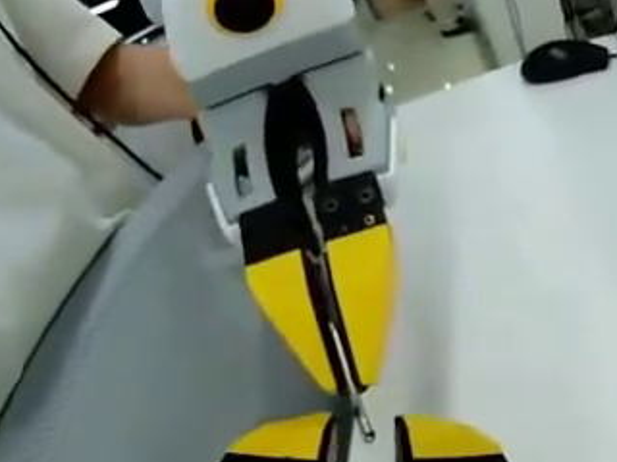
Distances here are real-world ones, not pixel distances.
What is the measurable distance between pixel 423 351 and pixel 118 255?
0.199 m

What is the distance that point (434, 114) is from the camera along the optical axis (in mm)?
457

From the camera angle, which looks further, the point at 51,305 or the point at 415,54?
the point at 415,54

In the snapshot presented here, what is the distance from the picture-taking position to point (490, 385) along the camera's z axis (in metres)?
0.188

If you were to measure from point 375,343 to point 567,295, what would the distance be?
15.5cm

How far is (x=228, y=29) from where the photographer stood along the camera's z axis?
0.136 m

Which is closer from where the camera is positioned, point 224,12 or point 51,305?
point 224,12

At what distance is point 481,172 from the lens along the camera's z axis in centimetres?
32.7

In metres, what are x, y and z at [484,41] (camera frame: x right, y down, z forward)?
(1.329, -1.488, 2.707)

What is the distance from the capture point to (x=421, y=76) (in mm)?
2749

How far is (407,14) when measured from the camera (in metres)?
4.444

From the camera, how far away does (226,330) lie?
0.268 metres

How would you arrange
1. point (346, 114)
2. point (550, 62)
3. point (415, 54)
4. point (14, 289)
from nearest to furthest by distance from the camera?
point (346, 114) < point (14, 289) < point (550, 62) < point (415, 54)

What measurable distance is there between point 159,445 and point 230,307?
0.109 m

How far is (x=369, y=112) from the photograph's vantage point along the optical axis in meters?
0.145

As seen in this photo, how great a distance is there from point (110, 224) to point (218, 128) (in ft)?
0.446

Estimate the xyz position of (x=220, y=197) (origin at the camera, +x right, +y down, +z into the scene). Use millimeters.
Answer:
(-33, -13, 151)

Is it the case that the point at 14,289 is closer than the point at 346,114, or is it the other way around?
the point at 346,114

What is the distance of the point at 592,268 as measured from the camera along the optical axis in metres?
0.199

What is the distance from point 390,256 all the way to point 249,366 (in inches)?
7.10

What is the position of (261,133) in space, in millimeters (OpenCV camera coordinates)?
(-19, -38, 158)

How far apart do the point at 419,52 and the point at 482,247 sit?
346.8 cm

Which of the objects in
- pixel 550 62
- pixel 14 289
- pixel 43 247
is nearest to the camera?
pixel 14 289
